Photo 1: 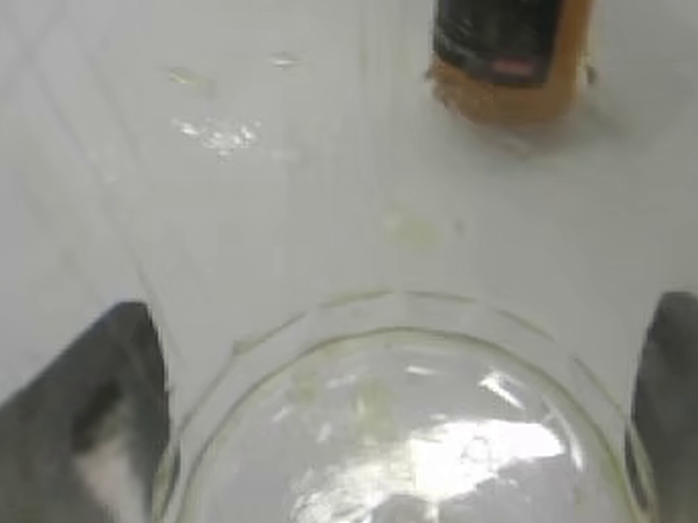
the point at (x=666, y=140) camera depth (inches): 12
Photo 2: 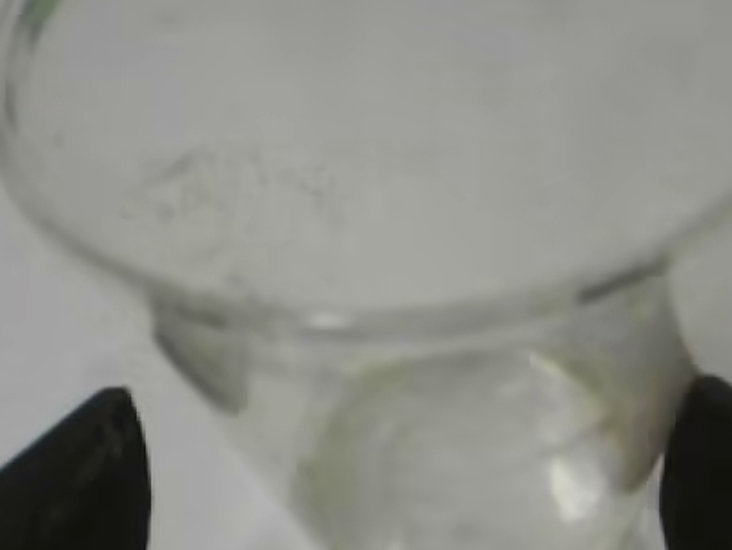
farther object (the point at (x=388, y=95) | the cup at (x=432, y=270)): point at (x=388, y=95)
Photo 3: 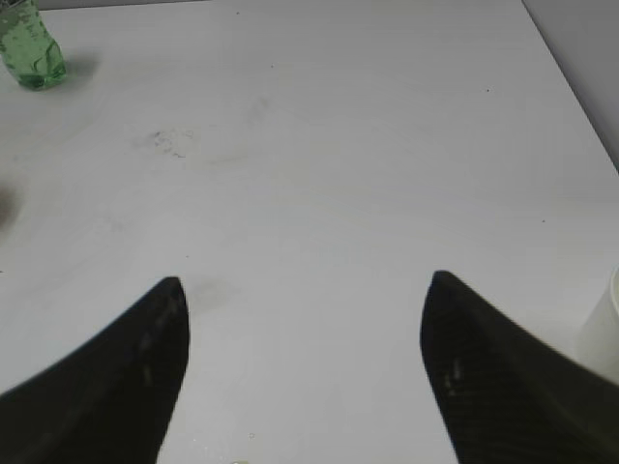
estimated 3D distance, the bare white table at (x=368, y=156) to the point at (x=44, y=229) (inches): 12
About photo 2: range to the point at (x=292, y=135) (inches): 8
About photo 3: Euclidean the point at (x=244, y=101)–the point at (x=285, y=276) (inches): 9
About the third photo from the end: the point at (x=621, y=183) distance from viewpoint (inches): 11
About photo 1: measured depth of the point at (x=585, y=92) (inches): 13
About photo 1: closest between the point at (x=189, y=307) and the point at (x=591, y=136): point at (x=189, y=307)
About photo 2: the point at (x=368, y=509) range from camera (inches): 6
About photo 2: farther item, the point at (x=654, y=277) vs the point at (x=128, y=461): point at (x=654, y=277)
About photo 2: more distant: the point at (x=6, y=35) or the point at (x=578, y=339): point at (x=6, y=35)
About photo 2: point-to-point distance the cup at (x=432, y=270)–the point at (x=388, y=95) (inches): 2
